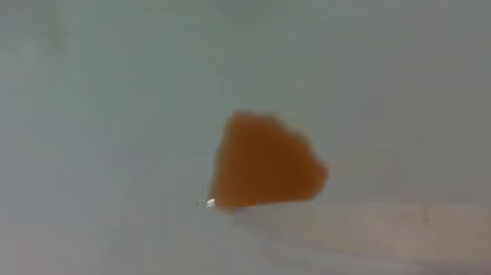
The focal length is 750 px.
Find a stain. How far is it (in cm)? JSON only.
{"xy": [265, 164], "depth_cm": 23.0}
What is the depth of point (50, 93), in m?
0.239
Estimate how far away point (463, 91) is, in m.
0.233
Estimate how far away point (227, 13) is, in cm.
24.3
